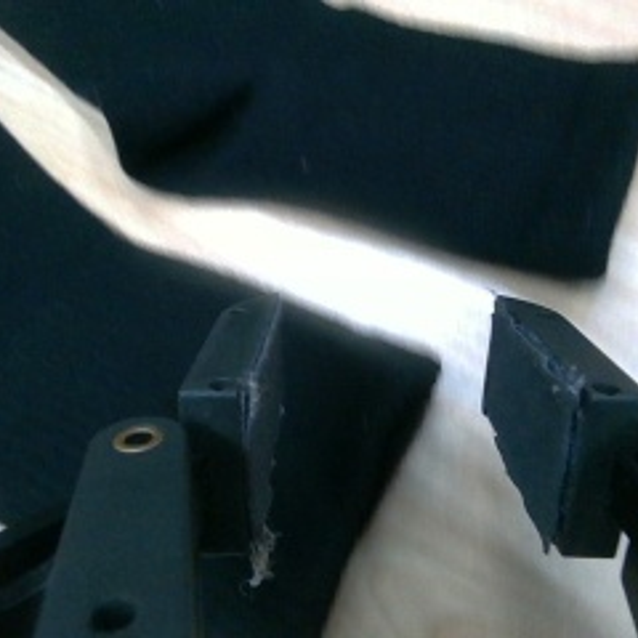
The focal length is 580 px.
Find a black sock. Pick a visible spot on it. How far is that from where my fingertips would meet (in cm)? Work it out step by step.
Where the fingertips would meet: at (374, 352), depth ≈ 11.2 cm
Black sock: at (447, 139), depth ≈ 15.9 cm
Forward = object depth − fingertip depth = 15.9 − 11.2 = 4.7 cm
Right of the fingertips ≈ 2.4 cm
Down from the fingertips ≈ -5.6 cm
Total distance = √(forward² + right² + down²) = √(4.7² + 2.4² + (-5.6)²) = 7.7 cm
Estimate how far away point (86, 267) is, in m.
0.152
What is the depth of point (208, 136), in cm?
17.0
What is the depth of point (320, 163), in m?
0.161
